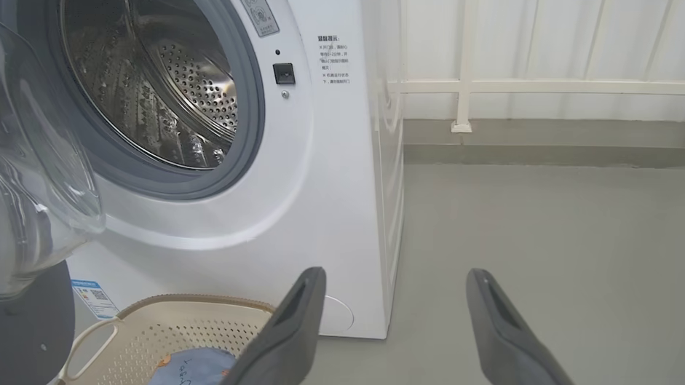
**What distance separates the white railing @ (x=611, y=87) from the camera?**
~111.7 centimeters

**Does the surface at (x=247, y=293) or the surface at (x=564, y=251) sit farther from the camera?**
the surface at (x=564, y=251)

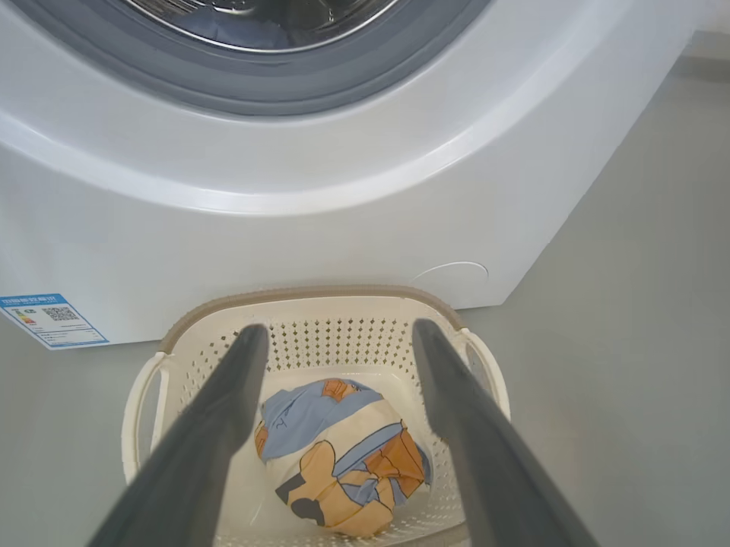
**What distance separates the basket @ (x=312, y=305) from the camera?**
~39.2 centimeters

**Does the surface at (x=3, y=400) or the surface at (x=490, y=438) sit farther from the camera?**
the surface at (x=3, y=400)

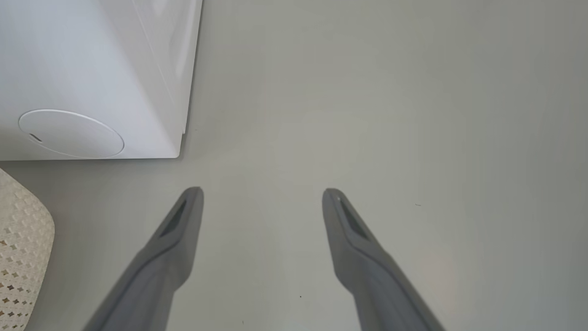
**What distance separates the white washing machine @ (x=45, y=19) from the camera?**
~19.6 centimeters

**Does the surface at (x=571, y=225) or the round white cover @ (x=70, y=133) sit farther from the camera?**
the surface at (x=571, y=225)

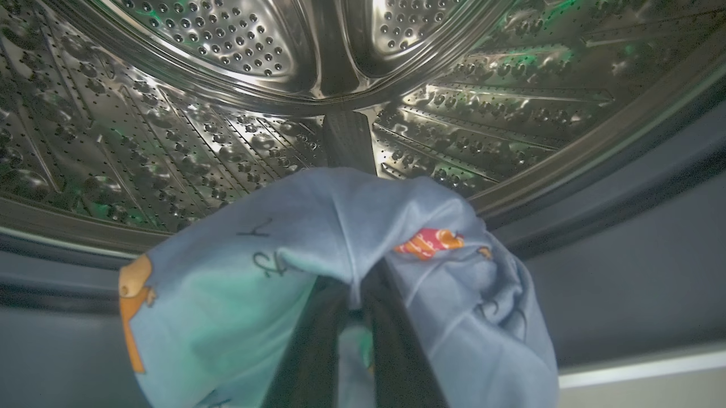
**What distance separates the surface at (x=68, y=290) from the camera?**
~12.2 centimeters

